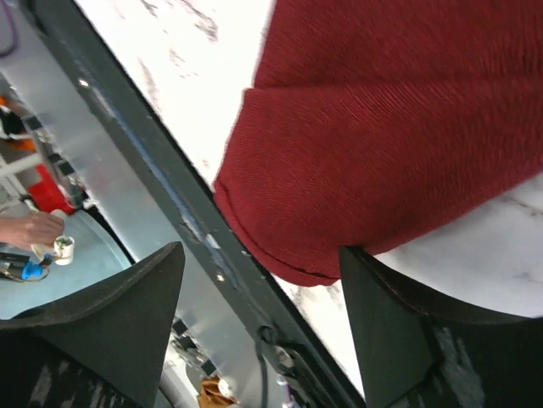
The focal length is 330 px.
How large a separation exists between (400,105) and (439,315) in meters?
0.050

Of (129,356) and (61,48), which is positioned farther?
(61,48)

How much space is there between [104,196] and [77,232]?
33.7cm

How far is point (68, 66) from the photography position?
355mm

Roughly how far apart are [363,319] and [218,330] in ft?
1.473

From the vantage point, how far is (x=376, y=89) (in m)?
0.087

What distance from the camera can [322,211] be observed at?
0.129 meters

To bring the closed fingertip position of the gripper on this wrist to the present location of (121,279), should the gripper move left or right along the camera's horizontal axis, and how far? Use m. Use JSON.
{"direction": "left", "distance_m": 0.041}

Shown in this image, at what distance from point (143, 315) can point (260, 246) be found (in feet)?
0.254

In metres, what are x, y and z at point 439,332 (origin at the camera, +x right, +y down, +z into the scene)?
(0.030, 0.023, 0.059)

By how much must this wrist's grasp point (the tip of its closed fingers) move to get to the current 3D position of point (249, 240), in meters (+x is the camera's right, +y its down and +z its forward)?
(-0.007, -0.001, 0.027)

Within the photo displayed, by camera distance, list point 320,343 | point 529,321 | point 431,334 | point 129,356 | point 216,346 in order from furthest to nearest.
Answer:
1. point 216,346
2. point 320,343
3. point 129,356
4. point 431,334
5. point 529,321

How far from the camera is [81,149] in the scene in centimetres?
53.8

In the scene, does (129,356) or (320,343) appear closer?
(129,356)

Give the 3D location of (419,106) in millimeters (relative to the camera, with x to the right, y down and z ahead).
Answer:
(36, -24, 81)

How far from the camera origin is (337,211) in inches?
4.86

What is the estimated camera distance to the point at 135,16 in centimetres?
20.4

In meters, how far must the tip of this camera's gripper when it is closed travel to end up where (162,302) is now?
0.048

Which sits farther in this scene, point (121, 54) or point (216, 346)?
point (216, 346)

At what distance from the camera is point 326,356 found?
0.272 metres

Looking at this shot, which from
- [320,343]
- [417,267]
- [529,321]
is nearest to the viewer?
[529,321]

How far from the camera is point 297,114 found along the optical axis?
11.2 centimetres

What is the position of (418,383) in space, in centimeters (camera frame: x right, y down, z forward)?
(3.0, 3.7, 6.9)

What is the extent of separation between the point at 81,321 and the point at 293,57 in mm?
92

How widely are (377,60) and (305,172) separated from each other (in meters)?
0.049

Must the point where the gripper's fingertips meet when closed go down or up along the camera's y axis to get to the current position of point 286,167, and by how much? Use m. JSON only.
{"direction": "up", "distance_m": 0.035}

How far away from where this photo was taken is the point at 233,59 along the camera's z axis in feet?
0.524
